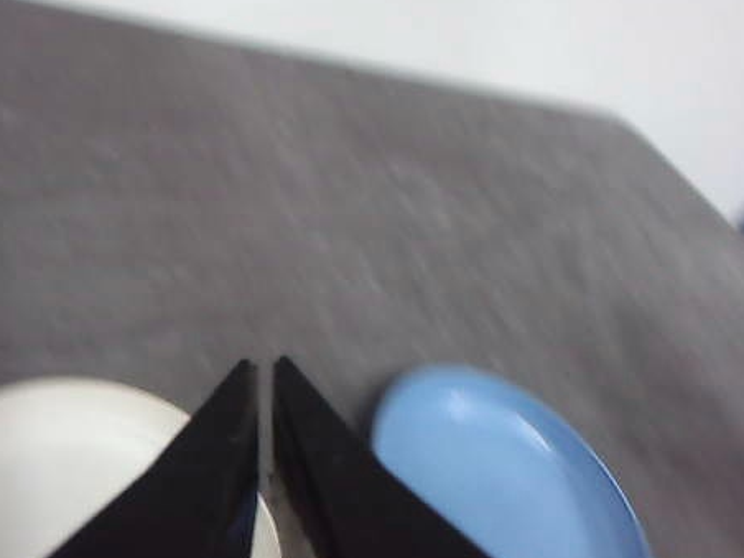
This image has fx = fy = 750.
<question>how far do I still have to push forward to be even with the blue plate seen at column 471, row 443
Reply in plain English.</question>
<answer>Measured along the approach axis, the fingertips are short of the blue plate seen at column 471, row 443 by 320 millimeters.</answer>
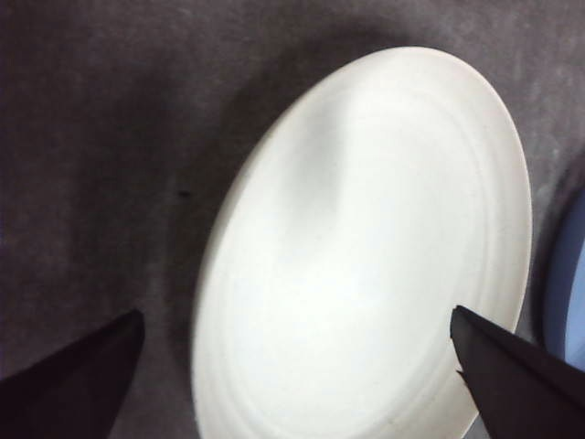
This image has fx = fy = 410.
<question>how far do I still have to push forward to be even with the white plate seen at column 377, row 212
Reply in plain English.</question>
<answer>Measured along the approach axis, the fingertips are short of the white plate seen at column 377, row 212 by 78 millimeters.</answer>
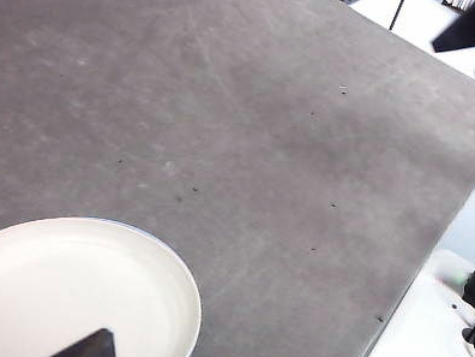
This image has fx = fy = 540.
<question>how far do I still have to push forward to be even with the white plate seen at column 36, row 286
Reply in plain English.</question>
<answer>Measured along the approach axis, the fingertips are short of the white plate seen at column 36, row 286 by 314 millimeters.</answer>
